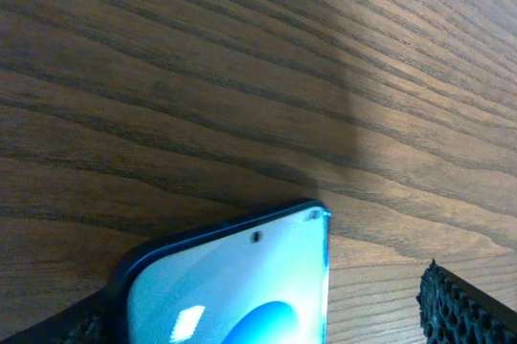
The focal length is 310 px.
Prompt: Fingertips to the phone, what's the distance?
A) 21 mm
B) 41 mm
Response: A) 21 mm

